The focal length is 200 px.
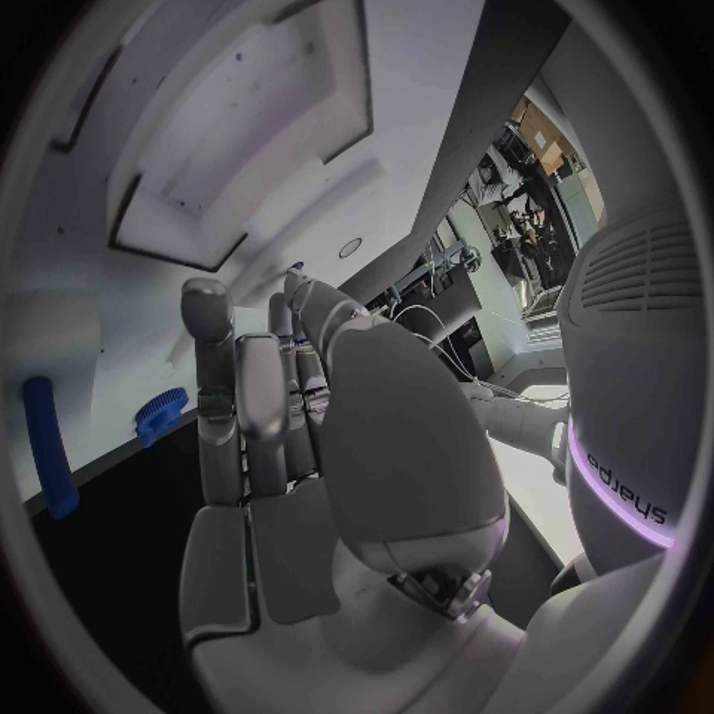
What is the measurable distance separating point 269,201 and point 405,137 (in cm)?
8.0

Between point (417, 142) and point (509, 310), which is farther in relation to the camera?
point (509, 310)

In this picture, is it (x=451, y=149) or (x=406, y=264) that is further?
(x=406, y=264)

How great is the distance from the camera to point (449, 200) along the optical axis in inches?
8.50

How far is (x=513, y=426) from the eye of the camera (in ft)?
1.194

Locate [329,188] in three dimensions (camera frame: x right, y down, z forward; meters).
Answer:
(-0.011, -0.066, 0.084)

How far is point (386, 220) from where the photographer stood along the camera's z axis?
158mm

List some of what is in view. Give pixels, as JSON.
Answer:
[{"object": "blue cylindrical pin", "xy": [48, 448]}]

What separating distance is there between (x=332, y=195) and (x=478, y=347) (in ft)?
12.369

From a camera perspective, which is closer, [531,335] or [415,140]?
[415,140]

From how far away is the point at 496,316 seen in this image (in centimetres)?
296.2

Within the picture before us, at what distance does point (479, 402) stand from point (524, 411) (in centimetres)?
11.6

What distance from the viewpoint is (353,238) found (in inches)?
5.63

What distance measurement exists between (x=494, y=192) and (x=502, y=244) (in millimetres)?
1098

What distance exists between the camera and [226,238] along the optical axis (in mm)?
51

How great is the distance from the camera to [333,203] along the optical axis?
0.302 feet

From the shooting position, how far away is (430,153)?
10.2 cm

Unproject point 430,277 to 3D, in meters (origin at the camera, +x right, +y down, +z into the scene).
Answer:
(0.614, -0.492, 1.440)
